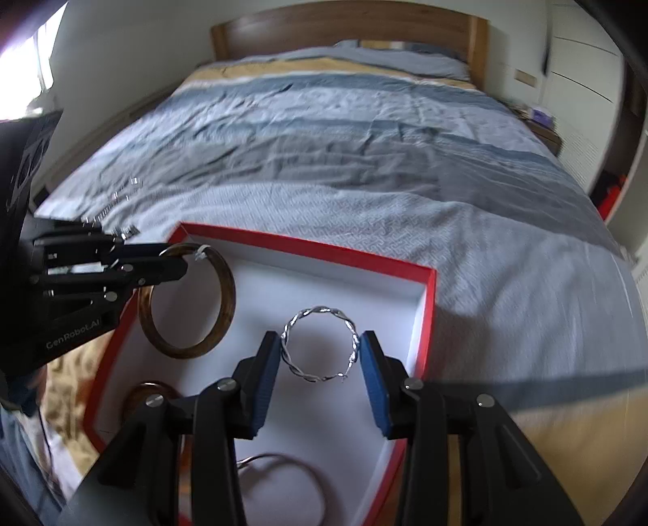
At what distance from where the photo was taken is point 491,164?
29.9 cm

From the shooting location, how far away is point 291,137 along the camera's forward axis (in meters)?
0.37

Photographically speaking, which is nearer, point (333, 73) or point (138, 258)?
point (138, 258)

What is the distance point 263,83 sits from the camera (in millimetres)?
784

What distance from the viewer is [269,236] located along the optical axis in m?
0.17

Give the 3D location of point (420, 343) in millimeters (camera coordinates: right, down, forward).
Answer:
(54, 39, 124)

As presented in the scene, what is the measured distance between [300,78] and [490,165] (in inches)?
33.15

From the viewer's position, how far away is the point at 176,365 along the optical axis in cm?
15.7

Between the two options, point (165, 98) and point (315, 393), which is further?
point (165, 98)

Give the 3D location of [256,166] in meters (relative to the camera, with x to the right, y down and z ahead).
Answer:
(-0.087, -0.144, 0.311)

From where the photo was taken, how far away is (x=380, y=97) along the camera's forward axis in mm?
520

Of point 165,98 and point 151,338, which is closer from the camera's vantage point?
point 151,338

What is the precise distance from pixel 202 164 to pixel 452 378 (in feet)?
1.40

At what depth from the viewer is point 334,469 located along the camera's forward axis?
113 millimetres

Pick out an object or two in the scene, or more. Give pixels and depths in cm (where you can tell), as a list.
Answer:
- brown bangle [224,304]
- twisted silver bangle [320,343]
- red box [308,249]: 16.5 cm

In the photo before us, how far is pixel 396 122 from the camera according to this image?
39.2cm

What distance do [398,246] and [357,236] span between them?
0.04 meters

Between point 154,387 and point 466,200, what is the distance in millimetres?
342
